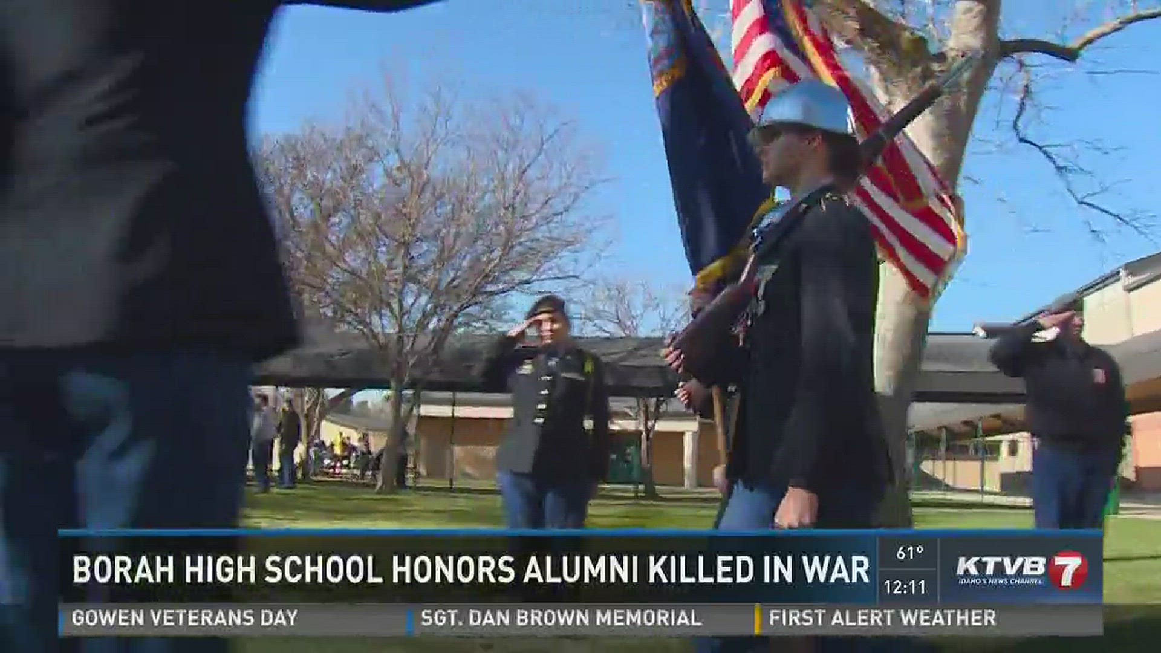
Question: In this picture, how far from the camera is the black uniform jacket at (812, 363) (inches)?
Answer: 145.8 inches

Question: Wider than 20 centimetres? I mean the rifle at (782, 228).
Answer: no

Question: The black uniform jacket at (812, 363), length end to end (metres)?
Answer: 0.634 metres

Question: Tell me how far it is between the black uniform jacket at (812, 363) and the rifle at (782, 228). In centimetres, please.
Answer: 31.8 centimetres

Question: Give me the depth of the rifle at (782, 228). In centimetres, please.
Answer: 380.5 centimetres

